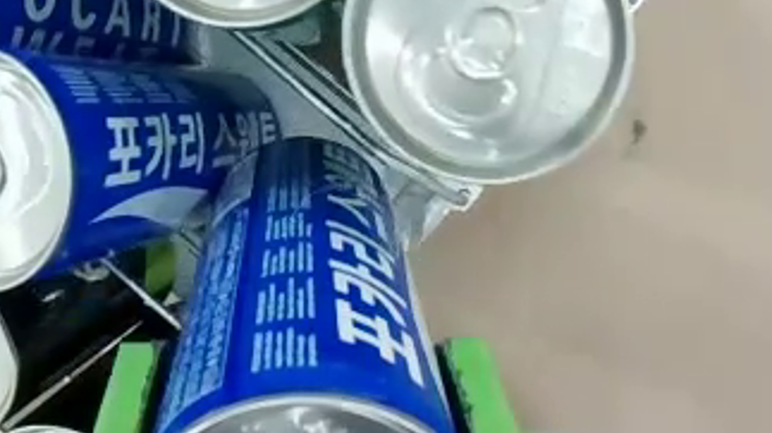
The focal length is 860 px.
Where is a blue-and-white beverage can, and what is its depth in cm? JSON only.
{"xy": [29, 166], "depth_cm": 16.5}
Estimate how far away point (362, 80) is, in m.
0.15
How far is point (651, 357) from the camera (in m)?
0.29
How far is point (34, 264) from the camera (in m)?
0.17
